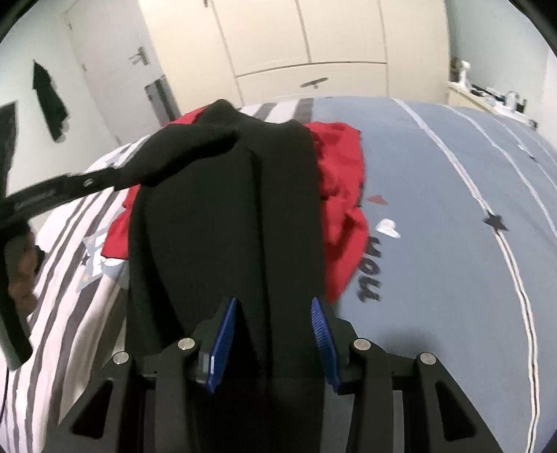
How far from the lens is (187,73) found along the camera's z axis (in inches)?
37.44

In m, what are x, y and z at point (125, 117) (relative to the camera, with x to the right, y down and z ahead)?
(-1.480, -1.105, 1.643)

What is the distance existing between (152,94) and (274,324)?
1618 millimetres

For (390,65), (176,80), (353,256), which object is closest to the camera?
(353,256)

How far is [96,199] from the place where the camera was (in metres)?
0.40

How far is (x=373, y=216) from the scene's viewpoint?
0.22 metres

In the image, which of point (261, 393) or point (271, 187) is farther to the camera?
point (271, 187)

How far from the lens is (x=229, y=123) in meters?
0.22

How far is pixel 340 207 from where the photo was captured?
178 mm

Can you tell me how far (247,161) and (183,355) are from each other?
5.28 inches

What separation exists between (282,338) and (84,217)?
20.27 inches

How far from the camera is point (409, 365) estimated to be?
6.0 centimetres

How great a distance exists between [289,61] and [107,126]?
6.630 ft

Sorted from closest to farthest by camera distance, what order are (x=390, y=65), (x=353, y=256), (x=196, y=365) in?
1. (x=196, y=365)
2. (x=353, y=256)
3. (x=390, y=65)

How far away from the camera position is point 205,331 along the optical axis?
3.12 inches

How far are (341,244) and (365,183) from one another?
0.358 feet

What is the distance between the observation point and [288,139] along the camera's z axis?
17.9 centimetres

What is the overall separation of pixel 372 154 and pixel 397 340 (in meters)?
0.25

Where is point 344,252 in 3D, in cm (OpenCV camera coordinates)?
(5.5, 2.1, 18.0)

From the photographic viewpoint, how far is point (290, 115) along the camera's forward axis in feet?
1.48

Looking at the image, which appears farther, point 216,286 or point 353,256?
point 353,256

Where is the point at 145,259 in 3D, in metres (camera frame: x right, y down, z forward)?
(-0.097, 0.023, 0.142)

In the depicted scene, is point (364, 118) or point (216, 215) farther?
point (364, 118)
